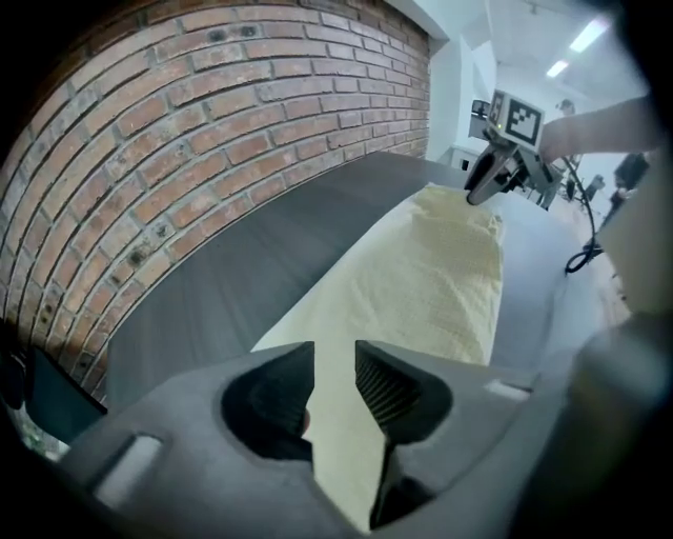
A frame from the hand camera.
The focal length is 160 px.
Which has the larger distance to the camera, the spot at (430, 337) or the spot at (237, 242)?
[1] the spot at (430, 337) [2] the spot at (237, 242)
[2]
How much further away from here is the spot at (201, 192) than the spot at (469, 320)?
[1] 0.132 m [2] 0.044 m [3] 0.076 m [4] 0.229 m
[1]
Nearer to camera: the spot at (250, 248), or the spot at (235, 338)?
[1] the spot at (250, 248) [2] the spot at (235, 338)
[2]
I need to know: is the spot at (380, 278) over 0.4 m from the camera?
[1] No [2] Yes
[1]
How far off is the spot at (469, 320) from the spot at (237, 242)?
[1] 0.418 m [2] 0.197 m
[1]
